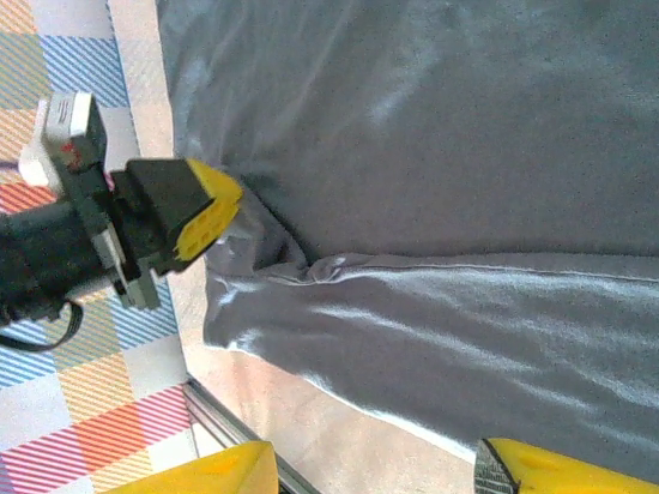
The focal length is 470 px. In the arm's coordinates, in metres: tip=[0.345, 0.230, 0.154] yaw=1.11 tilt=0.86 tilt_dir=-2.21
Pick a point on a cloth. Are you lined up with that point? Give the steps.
Cloth: pixel (491, 236)
Spot straight below the gripper: (649, 296)
Offset right in the picture ~ -0.074 m
Offset up in the picture ~ 0.011 m
Picture right, in the arm's axes = (cos(yaw), sin(yaw)) = (cos(1.11), sin(1.11)) = (0.445, 0.896)
Picture up, in the arm's axes = (-sin(yaw), cos(yaw)) = (-0.896, 0.445)
Move = offset right * picture right + offset up * picture up = -0.074 * (0.445, 0.896) + 0.011 * (-0.896, 0.445) = (-0.043, -0.061) m
Target = tip + move = (0.345, 0.230) + (-0.043, -0.061) = (0.302, 0.169) m
Distance to move = sqrt((-0.043)**2 + (-0.061)**2) = 0.075 m
Lined up (within 0.02 m)? 0.075 >= 0.02, so no
